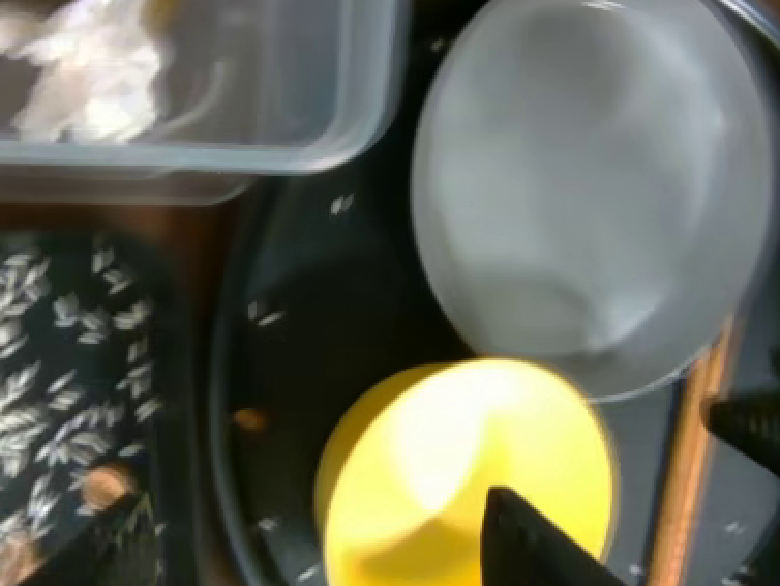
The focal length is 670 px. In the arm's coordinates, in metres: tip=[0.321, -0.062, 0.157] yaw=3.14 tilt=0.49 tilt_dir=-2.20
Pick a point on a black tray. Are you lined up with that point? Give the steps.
Black tray: at (330, 315)
Spot straight below the gripper: (191, 350)
Error right in the image ≈ 0.056 m
Error up in the image ≈ 0.010 m
Image right, in the arm's axes = (cos(yaw), sin(yaw)) = (cos(3.14), sin(3.14)) = (-1.000, 0.002)
Image up, in the arm's axes = (-sin(yaw), cos(yaw)) = (-0.002, -1.000)
Move = error right × image right + error up × image up = 0.056 × (-1.000, 0.002) + 0.010 × (-0.002, -1.000) = (-0.056, -0.010) m
New position = tip + move = (0.321, -0.062) + (-0.056, -0.010) = (0.265, -0.072) m
Distance to move = √((-0.056)² + (-0.010)²) = 0.057 m
Lined up (within 0.02 m)? 0.057 ≥ 0.02, so no
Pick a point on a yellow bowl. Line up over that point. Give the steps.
Yellow bowl: at (468, 427)
Spot straight below the gripper: (191, 350)
Error right in the image ≈ 0.118 m
Error up in the image ≈ -0.040 m
Image right, in the arm's axes = (cos(yaw), sin(yaw)) = (cos(3.14), sin(3.14)) = (-1.000, 0.002)
Image up, in the arm's axes = (-sin(yaw), cos(yaw)) = (-0.002, -1.000)
Move = error right × image right + error up × image up = 0.118 × (-1.000, 0.002) + (-0.040) × (-0.002, -1.000) = (-0.118, 0.040) m
New position = tip + move = (0.321, -0.062) + (-0.118, 0.040) = (0.203, -0.022) m
Distance to move = √((-0.118)² + 0.040²) = 0.125 m
Already lined up (within 0.02 m)? 0.125 ≥ 0.02, so no
